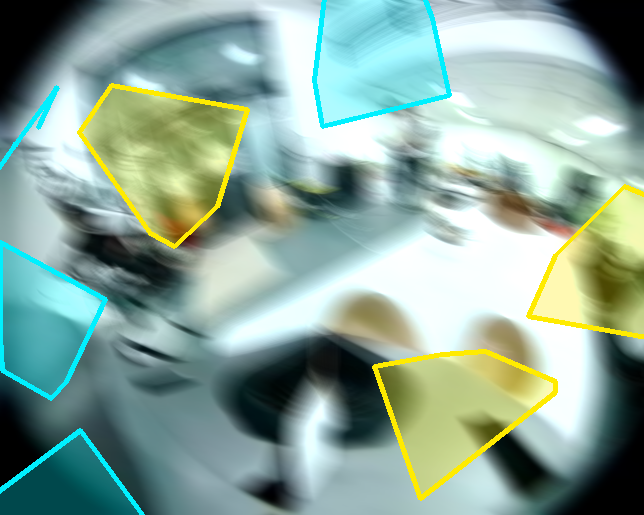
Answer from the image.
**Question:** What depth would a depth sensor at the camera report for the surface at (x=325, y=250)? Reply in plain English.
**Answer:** The camera is 1.76 metres from the surface at (x=325, y=250).

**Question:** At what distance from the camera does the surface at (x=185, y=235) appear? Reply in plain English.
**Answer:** 2.06 metres or so.

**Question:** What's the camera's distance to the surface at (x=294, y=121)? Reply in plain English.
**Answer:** About 2.17 metres from the camera.

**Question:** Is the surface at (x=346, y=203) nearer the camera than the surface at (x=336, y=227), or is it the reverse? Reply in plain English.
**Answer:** The surface at (x=336, y=227) is closer to the camera.

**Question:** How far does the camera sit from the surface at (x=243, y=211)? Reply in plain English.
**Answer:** I'd estimate 2.71 metres.

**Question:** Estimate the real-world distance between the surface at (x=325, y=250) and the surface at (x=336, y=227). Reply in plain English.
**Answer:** Straight line: 0.57 metres.

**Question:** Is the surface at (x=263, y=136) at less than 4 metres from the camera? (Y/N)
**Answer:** Y

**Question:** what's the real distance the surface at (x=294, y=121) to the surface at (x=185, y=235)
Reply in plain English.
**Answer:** I get 2.76 metres.

